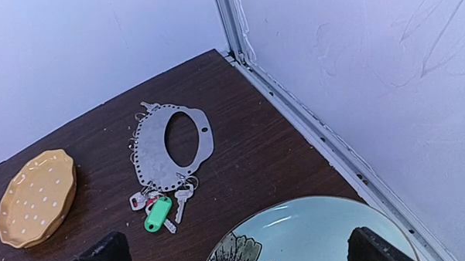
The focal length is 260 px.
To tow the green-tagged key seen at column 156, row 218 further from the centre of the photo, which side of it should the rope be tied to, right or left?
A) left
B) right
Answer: A
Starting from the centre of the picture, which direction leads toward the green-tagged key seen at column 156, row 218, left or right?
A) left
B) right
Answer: A
